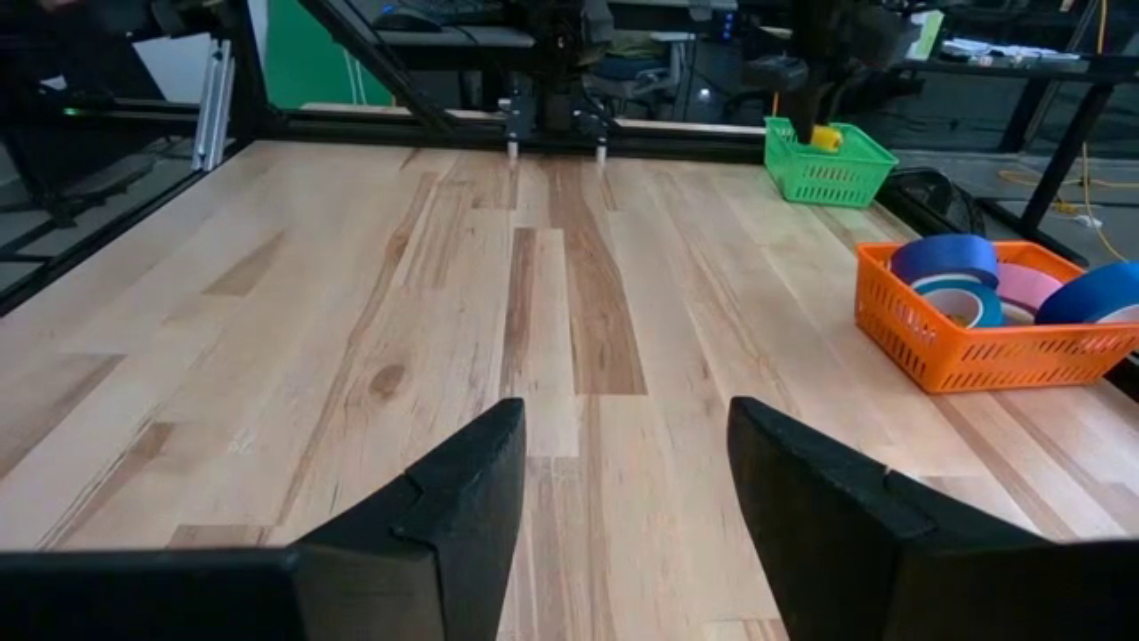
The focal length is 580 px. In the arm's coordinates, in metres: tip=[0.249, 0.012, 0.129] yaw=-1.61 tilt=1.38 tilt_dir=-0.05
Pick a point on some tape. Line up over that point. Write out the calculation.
Tape: at (1097, 300)
Where the gripper would land: below the image
Offset right in the image ≈ 0.292 m
Offset up in the image ≈ 0.206 m
Image right, in the arm's axes = (cos(yaw), sin(yaw)) = (cos(-1.61), sin(-1.61)) = (-0.039, -0.999)
Image up, in the arm's axes = (-sin(yaw), cos(yaw)) = (0.999, -0.039)
Move = offset right · image right + offset up · image up = 0.292 · (-0.039, -0.999) + 0.206 · (0.999, -0.039) = (0.194, -0.300) m
New position = tip + move = (0.249, 0.012) + (0.194, -0.300) = (0.443, -0.288) m
Length of the move = √(0.194² + (-0.300)²) = 0.357 m
Lined up to begin with (within 0.02 m)? 0.357 ≥ 0.02, so no
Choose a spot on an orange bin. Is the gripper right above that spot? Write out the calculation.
Orange bin: at (958, 358)
Where the gripper would land: below the image
Offset right in the image ≈ 0.216 m
Offset up in the image ≈ 0.192 m
Image right, in the arm's axes = (cos(yaw), sin(yaw)) = (cos(-1.61), sin(-1.61)) = (-0.039, -0.999)
Image up, in the arm's axes = (-sin(yaw), cos(yaw)) = (0.999, -0.039)
Move = offset right · image right + offset up · image up = 0.216 · (-0.039, -0.999) + 0.192 · (0.999, -0.039) = (0.183, -0.223) m
New position = tip + move = (0.249, 0.012) + (0.183, -0.223) = (0.432, -0.211) m
Length of the move = √(0.183² + (-0.223)²) = 0.288 m
Lined up (within 0.02 m)? 0.288 ≥ 0.02, so no
